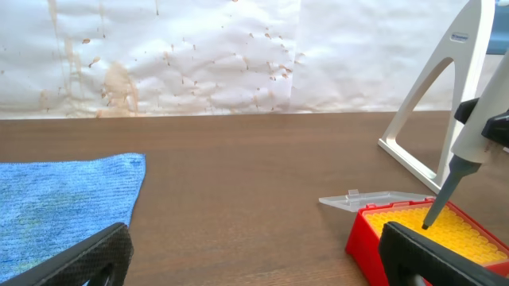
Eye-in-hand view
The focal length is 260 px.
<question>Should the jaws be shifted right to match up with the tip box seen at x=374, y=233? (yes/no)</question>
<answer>yes</answer>
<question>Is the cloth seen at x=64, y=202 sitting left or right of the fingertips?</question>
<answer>left</answer>
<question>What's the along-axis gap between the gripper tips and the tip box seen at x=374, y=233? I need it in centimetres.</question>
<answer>~12.7 cm</answer>
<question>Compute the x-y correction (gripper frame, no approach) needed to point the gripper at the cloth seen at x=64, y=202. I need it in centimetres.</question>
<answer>left 25.2 cm, down 14.1 cm</answer>
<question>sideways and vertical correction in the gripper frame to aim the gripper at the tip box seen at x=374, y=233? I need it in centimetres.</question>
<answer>right 11.6 cm, down 12.1 cm</answer>
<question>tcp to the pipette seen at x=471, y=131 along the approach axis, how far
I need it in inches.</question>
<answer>~5.2 in</answer>
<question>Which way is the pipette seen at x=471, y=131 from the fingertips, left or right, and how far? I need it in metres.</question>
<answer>right 0.171 m</answer>
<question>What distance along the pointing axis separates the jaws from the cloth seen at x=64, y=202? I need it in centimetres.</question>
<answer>~17.6 cm</answer>
